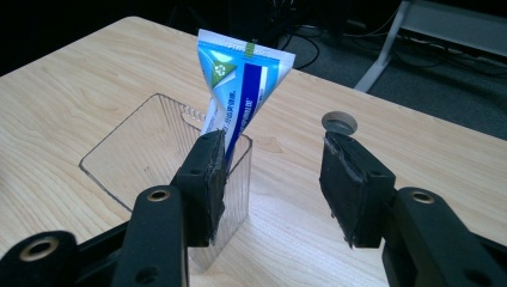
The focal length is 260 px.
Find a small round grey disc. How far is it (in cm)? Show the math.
Position in the image: (340, 123)
Endpoints: (322, 118), (357, 126)
Size in the image = √((357 − 322)² + (126 − 118)²) = 36 px
True size ≈ 4.9 cm
Distance from the camera = focal length × true size ÷ size in the image = 260 × 4.9 ÷ 36 = 35.4 cm
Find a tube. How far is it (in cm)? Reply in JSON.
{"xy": [242, 84], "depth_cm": 15.0}
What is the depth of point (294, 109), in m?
0.388
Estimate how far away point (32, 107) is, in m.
0.404
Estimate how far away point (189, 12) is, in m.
1.363
